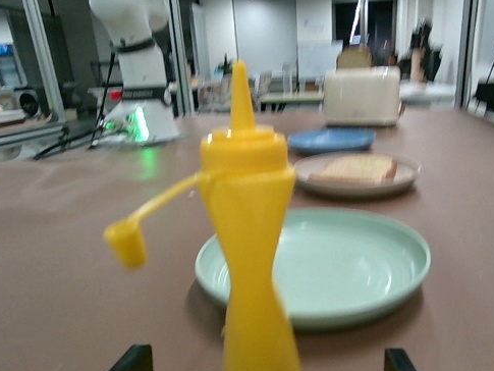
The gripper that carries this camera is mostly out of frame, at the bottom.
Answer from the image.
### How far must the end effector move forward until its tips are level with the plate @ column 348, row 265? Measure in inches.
Roughly 7.3 in.

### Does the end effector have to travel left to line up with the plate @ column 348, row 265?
no

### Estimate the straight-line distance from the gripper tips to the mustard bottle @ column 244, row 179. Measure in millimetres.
74 mm.

